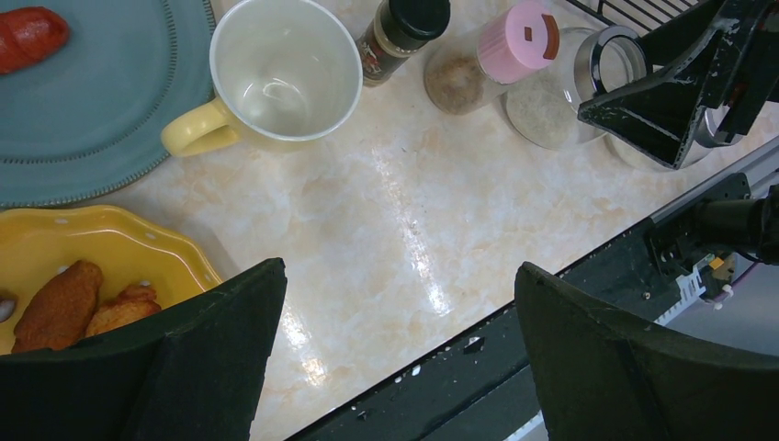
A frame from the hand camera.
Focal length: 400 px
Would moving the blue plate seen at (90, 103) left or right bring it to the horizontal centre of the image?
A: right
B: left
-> A
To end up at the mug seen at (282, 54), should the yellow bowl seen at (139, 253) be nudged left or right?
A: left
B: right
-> B
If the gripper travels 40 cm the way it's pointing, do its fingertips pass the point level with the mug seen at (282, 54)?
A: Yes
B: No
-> A
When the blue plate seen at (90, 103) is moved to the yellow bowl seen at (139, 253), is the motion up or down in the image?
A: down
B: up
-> A
